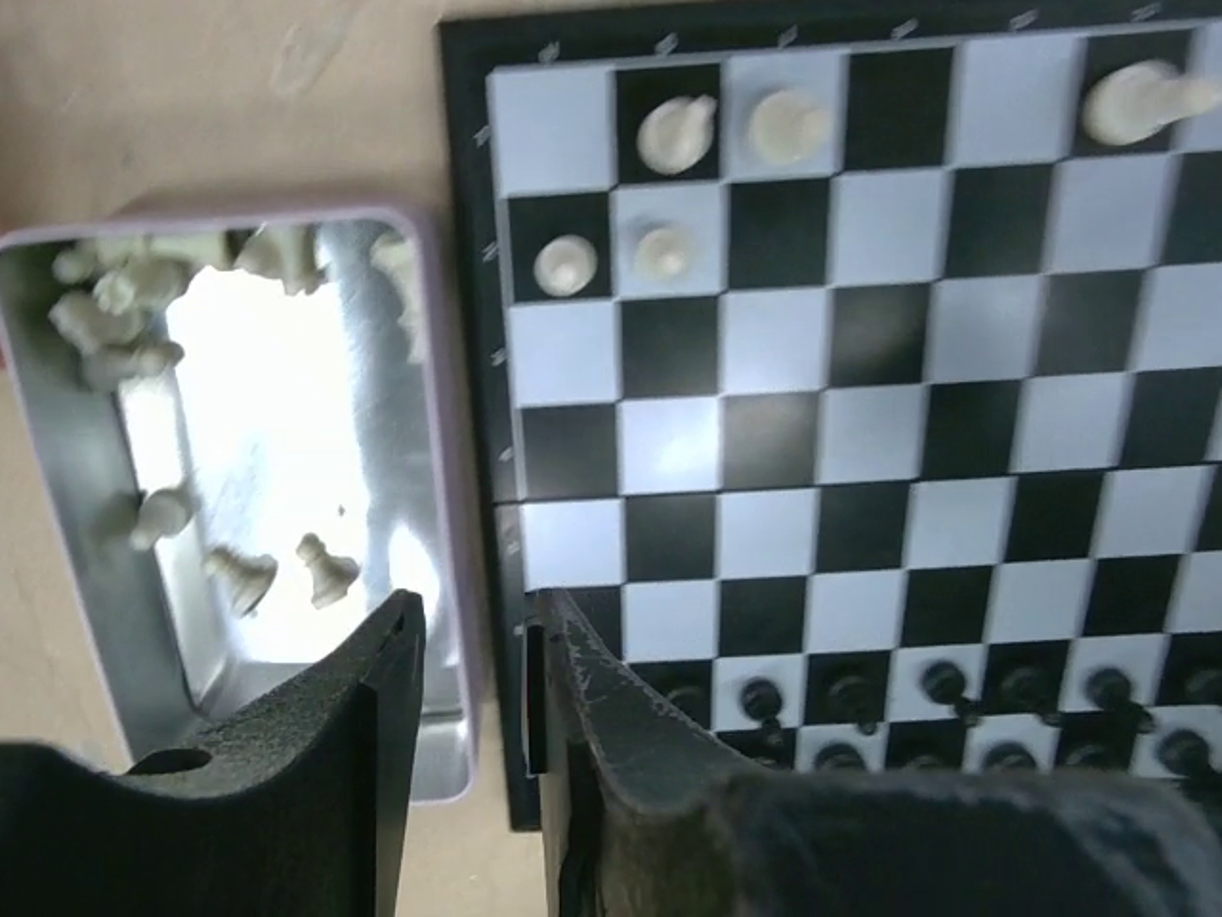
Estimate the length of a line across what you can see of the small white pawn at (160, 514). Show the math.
Real span ≈ 2.2 cm
Endpoints: (129, 532), (190, 497)
Span in pixels = √((190 - 129)² + (532 - 497)²) = 70 px
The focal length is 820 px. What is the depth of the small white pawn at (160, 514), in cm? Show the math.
Distance from the camera = focal length × real span / span in pixels = 820 × 2.2 / 70 = 25.8 cm
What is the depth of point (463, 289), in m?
0.24
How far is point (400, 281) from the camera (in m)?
0.25
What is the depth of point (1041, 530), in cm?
26.9
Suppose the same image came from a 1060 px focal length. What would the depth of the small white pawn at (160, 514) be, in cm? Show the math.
Distance from the camera = focal length × real span / span in pixels = 1060 × 2.2 / 70 = 33.3 cm
